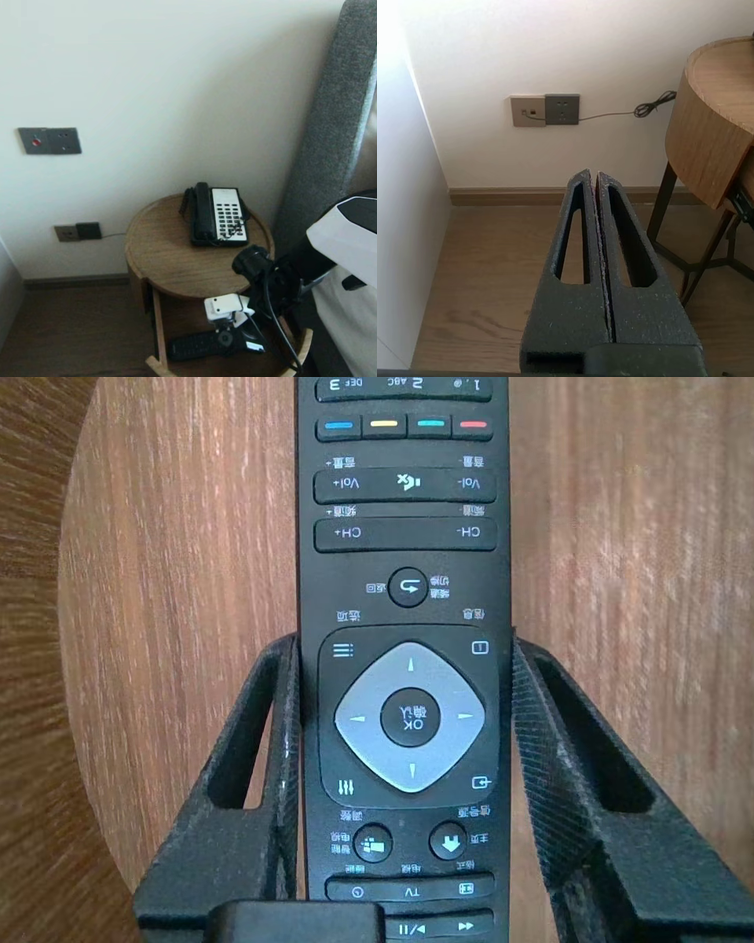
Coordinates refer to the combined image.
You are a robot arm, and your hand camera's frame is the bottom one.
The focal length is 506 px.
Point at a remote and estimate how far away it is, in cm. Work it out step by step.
Position in the image: (406, 535)
Opposite edges: (301, 660), (509, 658)
Span in the image = sqrt((509 - 301)^2 + (660 - 658)^2) = 208 px
Real span ≈ 4.8 cm
Distance = focal length * real span / span in the image = 506 * 4.8 / 208 = 11.7 cm
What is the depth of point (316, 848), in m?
0.11
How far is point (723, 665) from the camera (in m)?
0.15
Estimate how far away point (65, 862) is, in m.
0.15
